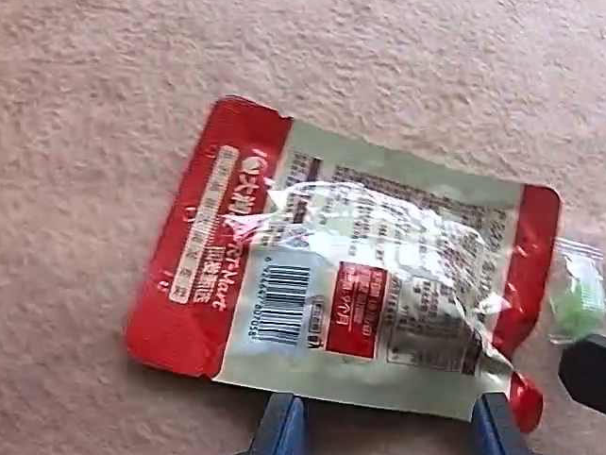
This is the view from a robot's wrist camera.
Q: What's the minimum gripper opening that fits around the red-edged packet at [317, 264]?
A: The red-edged packet at [317, 264]: about 9.5 cm.
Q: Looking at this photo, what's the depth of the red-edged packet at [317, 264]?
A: Around 13.4 cm.
